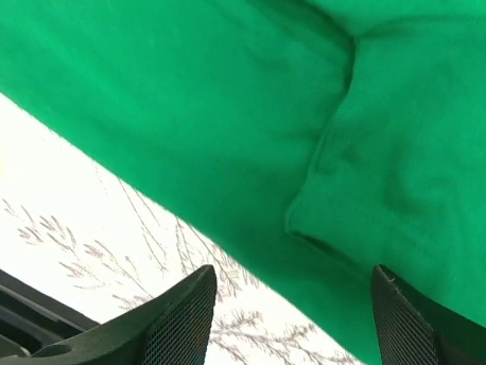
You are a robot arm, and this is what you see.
Q: Does the end effector have to travel left to line up with the green fabric located at 427,121? Write 1 for yes and 0 for no.
A: 0
Q: What forward distance along the gripper's pointing direction separates the fingertips from the green fabric located at 427,121, in cm?
A: approx. 4.2cm
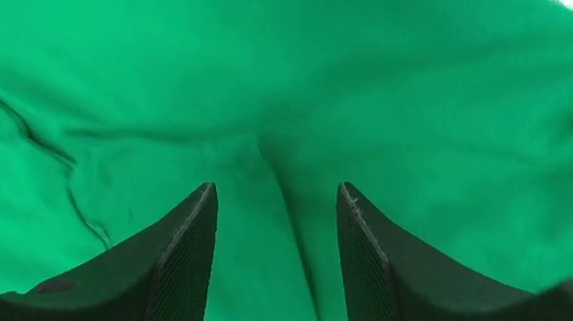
Q: Does the end effector have to travel left to line up with the green cloth located at 128,13? Write 1 for yes and 0 for no.
A: 1
Q: What forward distance along the gripper's pointing direction separates the fingertips from the green cloth located at 128,13, in cm?
A: approx. 7.2cm
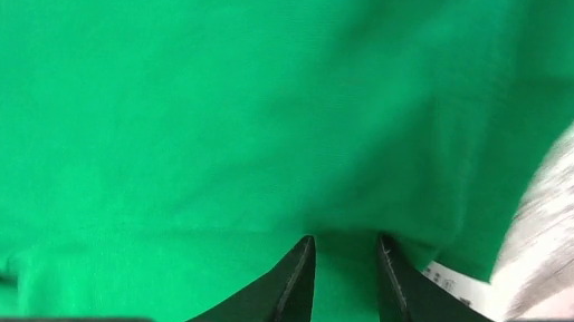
Q: Does the end effector have to travel left to line up with the green cloth located at 212,100? Write 1 for yes and 0 for no.
A: 1
Q: What forward distance along the gripper's pointing direction separates the fingertips from the green cloth located at 212,100, in cm?
A: approx. 3.1cm
